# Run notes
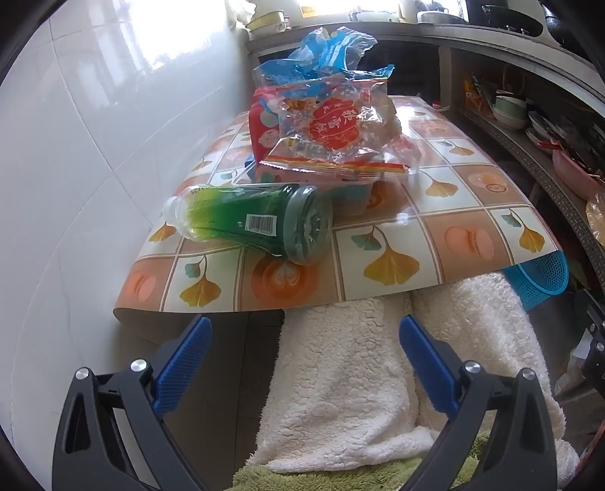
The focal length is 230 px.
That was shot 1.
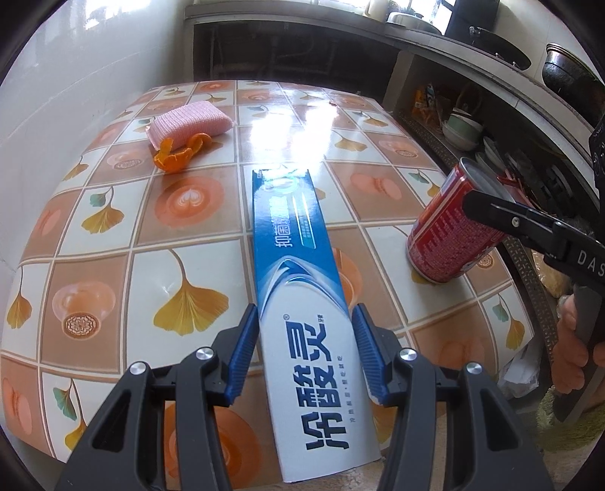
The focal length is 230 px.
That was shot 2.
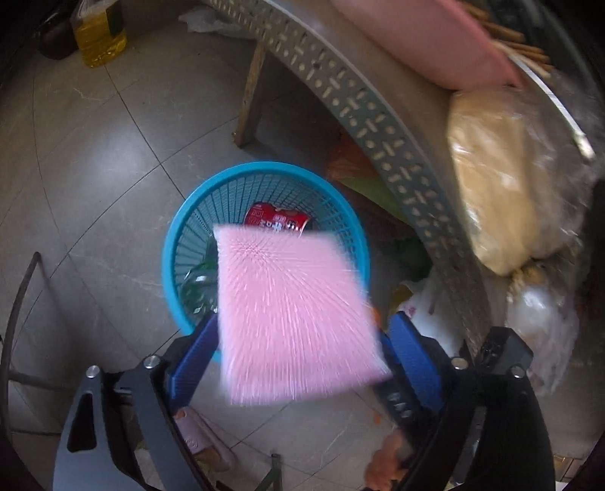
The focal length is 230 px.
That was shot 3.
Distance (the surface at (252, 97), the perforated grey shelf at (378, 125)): 212 mm
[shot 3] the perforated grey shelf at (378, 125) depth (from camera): 136 mm
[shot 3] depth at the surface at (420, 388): 68 mm
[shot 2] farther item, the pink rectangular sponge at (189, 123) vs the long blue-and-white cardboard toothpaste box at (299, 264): the pink rectangular sponge
